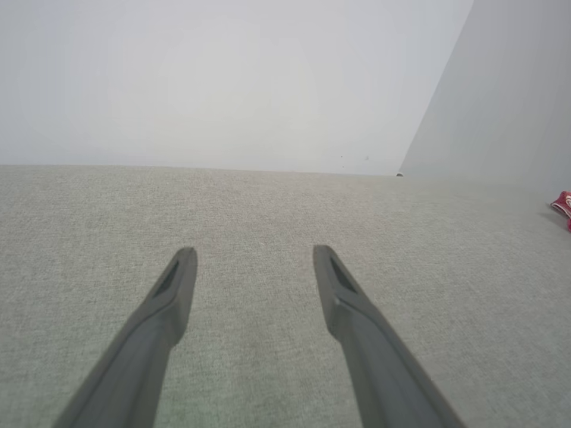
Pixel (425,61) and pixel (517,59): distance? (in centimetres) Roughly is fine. Looks like 25 centimetres.
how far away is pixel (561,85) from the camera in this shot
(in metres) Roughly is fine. It's about 0.71 metres away.
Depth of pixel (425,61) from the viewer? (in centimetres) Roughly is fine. That's 61 centimetres.
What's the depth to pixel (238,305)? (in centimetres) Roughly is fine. I'd estimate 19 centimetres.
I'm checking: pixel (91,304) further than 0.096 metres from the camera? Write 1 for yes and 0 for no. 1
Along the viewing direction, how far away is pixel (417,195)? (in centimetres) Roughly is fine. Estimated at 41 centimetres.
